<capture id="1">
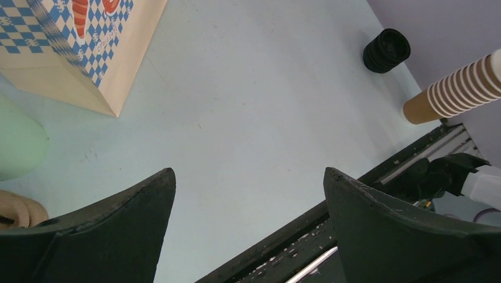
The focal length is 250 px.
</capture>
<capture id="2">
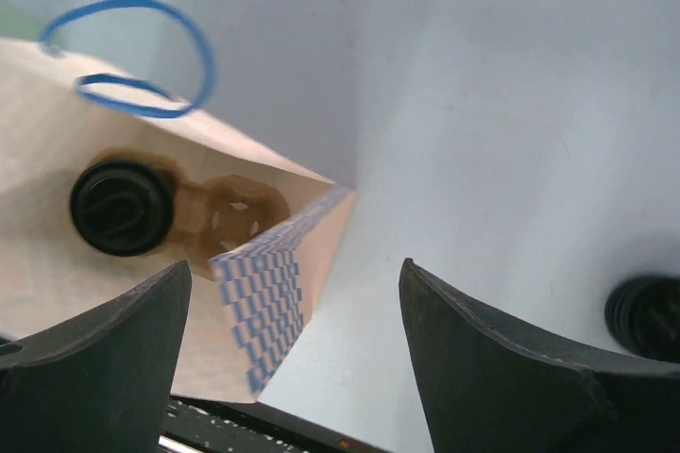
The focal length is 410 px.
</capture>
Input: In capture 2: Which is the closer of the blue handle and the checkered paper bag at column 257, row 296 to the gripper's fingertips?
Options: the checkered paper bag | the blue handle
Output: the checkered paper bag
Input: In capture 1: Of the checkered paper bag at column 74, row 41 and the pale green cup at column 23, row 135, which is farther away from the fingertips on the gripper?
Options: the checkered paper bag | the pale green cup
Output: the pale green cup
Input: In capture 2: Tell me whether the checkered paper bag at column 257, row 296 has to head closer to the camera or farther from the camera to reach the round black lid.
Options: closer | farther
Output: farther
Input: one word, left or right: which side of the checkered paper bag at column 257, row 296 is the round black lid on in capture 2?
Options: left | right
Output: left
